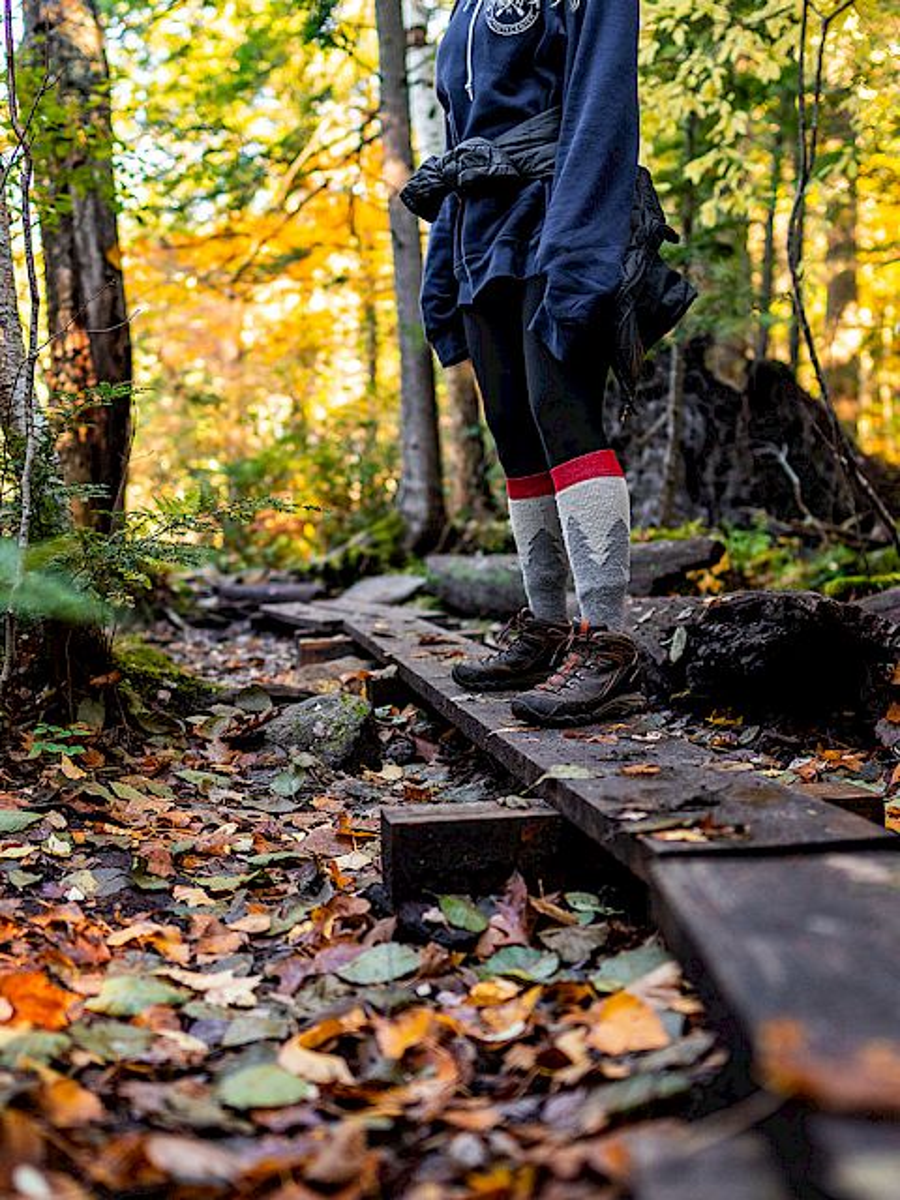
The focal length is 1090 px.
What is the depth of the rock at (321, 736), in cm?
362.7
